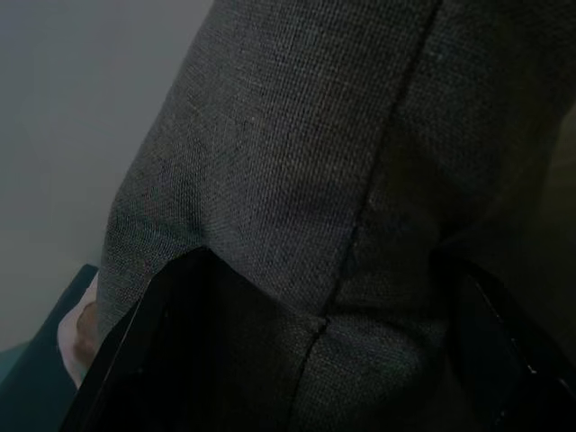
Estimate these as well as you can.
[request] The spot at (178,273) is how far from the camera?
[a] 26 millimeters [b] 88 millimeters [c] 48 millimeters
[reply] [b] 88 millimeters
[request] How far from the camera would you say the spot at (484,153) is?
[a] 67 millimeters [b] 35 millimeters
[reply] [a] 67 millimeters
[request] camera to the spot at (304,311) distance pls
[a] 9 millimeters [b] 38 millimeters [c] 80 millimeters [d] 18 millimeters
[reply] [c] 80 millimeters
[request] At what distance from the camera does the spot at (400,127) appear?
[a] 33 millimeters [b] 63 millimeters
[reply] [b] 63 millimeters
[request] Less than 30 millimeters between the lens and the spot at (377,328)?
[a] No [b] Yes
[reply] [a] No
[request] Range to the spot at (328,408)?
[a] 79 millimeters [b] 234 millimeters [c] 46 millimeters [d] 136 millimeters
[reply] [a] 79 millimeters
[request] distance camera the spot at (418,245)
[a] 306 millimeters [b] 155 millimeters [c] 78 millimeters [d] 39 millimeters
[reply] [c] 78 millimeters
